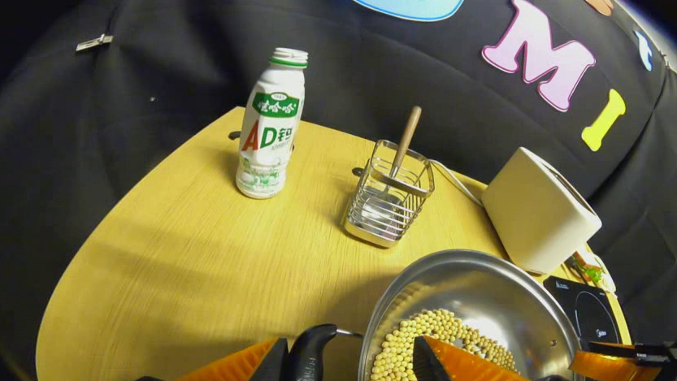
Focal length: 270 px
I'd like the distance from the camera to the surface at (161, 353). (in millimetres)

126 mm

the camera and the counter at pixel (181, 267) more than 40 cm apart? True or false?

false

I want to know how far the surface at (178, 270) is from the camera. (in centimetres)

19.6 cm

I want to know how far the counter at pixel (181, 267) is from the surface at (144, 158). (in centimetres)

57.8 cm

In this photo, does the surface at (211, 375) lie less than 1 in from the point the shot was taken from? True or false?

false

